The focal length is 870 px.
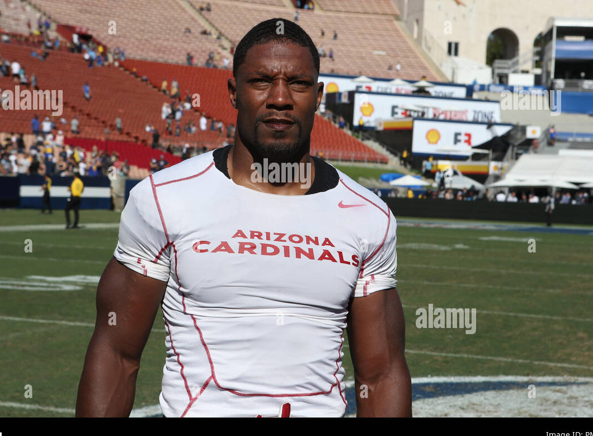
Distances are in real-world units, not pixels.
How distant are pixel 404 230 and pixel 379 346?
23.8m

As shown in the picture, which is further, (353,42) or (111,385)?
(353,42)

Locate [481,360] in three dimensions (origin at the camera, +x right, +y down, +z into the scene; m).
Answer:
(1.70, 1.31, 8.02)

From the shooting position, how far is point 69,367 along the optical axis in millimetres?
7135

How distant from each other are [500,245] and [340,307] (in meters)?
19.6

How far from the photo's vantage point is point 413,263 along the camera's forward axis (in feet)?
54.3

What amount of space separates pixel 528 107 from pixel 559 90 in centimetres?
343

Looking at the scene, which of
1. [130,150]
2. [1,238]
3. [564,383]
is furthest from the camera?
[130,150]

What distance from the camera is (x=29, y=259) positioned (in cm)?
1494

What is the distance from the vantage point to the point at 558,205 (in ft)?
109

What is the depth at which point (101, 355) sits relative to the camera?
2.50 metres

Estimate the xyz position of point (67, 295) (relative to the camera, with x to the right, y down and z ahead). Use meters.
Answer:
(-2.94, 1.00, 11.10)

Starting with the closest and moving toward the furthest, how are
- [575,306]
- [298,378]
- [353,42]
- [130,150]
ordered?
[298,378], [575,306], [130,150], [353,42]

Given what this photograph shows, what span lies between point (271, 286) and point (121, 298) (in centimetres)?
46

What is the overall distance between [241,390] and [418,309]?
876 cm

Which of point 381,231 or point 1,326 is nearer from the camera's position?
point 381,231

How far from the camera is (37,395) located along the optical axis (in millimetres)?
6242

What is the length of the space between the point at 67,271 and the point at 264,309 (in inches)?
457

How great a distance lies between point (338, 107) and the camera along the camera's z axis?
5286 cm

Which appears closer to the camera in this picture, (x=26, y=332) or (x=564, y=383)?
(x=564, y=383)

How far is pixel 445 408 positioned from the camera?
6116 mm

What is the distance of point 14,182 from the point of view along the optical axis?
2972 cm

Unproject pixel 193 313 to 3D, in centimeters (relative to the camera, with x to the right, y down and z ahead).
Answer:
(-29, 27, 246)
